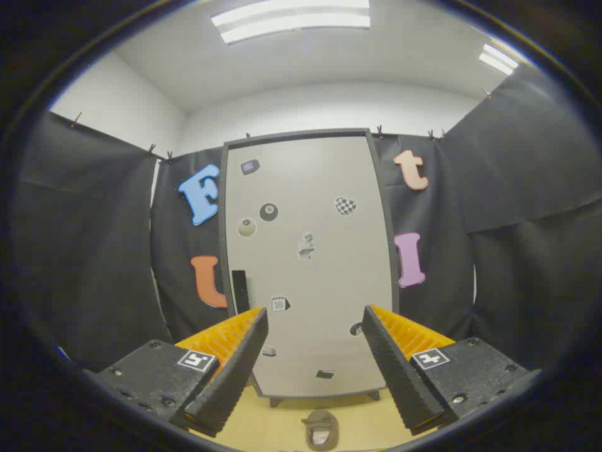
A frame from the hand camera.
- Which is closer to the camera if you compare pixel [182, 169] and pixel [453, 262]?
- Pixel [453, 262].
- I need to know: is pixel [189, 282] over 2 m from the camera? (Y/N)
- N.
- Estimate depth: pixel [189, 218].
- Approximately 1.009 m.
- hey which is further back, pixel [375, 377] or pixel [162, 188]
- Pixel [162, 188].
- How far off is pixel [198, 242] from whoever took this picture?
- Approximately 0.980 m.
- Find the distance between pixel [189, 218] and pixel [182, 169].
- Approximately 0.368 m.
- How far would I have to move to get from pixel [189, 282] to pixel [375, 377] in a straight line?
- Approximately 0.984 m.
